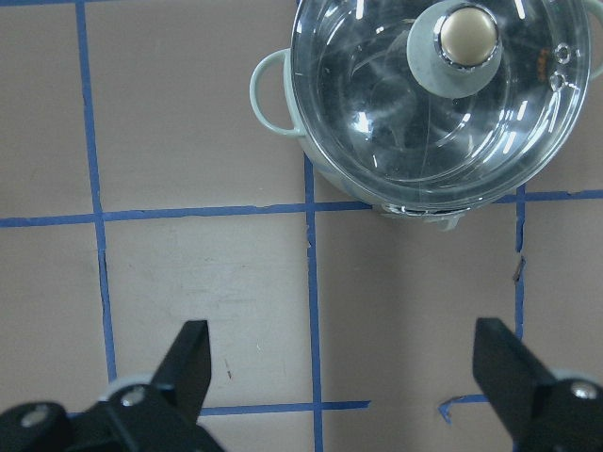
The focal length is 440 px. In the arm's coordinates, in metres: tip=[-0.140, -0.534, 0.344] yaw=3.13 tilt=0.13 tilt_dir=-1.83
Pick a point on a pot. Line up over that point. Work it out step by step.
Pot: pixel (428, 105)
Going straight down, the gripper lands at: (317, 235)
Error right in the image ≈ 0.111 m
Error up in the image ≈ 0.133 m
Image right, in the arm's axes = (cos(yaw), sin(yaw)) = (cos(3.13), sin(3.13)) = (-1.000, 0.012)
Image up, in the arm's axes = (-sin(yaw), cos(yaw)) = (-0.012, -1.000)
Move = error right · image right + error up · image up = 0.111 · (-1.000, 0.012) + 0.133 · (-0.012, -1.000) = (-0.113, -0.132) m
Goal = tip + move = (-0.140, -0.534) + (-0.113, -0.132) = (-0.253, -0.666) m
Distance to move = √((-0.113)² + (-0.132)²) = 0.174 m
Lined up to begin with (within 0.02 m)? 0.174 ≥ 0.02, so no
